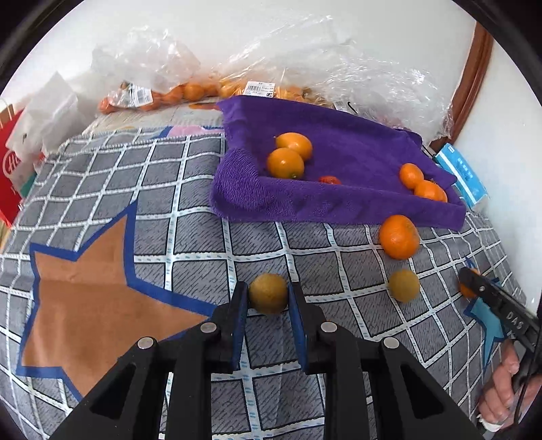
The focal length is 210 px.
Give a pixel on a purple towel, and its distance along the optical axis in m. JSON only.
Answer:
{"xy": [339, 152], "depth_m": 0.249}

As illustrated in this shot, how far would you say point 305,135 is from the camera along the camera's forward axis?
25.9 cm

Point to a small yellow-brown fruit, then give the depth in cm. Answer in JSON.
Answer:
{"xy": [268, 293], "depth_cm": 10.8}

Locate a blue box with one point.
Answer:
(462, 176)

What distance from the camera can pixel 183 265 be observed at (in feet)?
0.41

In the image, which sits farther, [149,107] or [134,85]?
[149,107]

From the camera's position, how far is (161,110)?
0.26m

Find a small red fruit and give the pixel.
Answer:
[329, 180]

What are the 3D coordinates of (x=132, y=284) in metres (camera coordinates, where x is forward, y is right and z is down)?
(0.110, -0.085, 0.031)

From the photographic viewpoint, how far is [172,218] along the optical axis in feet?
0.47

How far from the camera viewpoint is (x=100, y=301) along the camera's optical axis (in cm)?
9.6

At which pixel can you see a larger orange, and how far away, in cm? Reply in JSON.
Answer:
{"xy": [399, 237], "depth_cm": 14.7}

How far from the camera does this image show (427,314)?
130mm

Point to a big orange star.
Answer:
(85, 298)

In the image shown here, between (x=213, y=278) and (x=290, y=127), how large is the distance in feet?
0.76

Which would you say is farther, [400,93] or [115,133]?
[400,93]

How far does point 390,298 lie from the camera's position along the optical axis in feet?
0.45

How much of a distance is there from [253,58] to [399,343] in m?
0.43

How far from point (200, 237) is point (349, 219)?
4.74 inches

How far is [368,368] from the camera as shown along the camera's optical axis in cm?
6.2

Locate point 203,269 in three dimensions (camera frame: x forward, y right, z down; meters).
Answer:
(0.126, -0.040, 0.022)

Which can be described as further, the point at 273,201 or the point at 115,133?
the point at 115,133

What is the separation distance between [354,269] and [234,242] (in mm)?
92
